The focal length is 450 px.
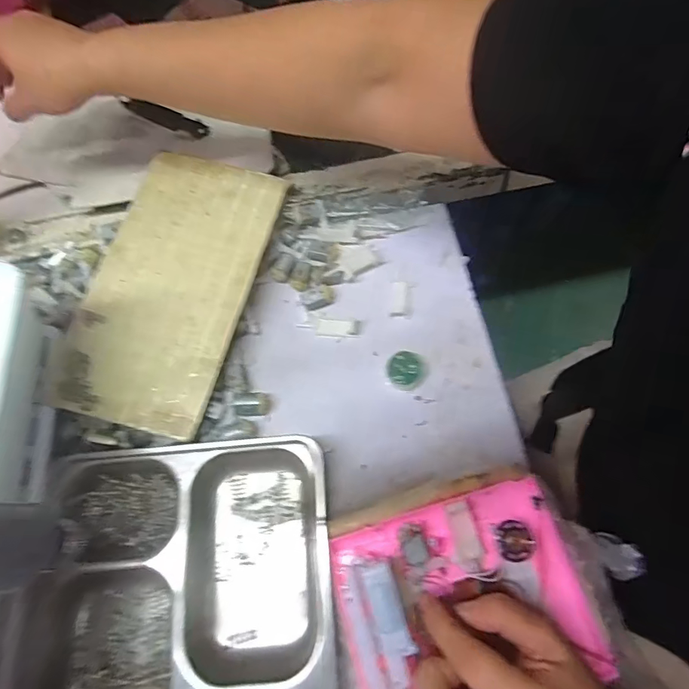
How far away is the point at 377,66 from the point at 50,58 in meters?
0.251

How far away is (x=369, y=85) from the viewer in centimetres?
29.2

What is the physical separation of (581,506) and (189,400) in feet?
1.224

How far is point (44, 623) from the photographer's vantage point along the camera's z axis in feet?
1.095

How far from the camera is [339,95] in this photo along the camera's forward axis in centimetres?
30.1

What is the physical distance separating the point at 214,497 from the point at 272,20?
1.163 ft

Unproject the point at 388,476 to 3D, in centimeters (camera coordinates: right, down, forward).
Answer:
(3.8, 11.3, 38.5)

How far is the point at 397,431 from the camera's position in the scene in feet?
1.308

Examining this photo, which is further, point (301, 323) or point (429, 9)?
point (301, 323)

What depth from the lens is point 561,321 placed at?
1127 millimetres

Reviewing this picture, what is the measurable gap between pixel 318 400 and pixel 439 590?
7.07 inches

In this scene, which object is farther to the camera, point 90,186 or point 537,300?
point 537,300

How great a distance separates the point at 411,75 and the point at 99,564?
404mm

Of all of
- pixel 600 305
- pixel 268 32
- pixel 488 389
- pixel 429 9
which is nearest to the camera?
pixel 429 9

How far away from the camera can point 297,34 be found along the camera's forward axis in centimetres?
28.9

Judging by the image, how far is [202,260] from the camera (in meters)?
0.420

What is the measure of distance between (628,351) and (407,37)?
0.333 metres

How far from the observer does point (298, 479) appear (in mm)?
384

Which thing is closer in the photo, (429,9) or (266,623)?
(429,9)

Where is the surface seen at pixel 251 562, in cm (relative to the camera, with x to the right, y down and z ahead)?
(-7.5, 17.7, 36.2)

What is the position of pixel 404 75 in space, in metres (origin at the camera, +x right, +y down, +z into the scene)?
(0.038, -0.169, 0.281)

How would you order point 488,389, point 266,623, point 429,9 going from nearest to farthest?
1. point 429,9
2. point 266,623
3. point 488,389

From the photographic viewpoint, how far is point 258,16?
295 mm
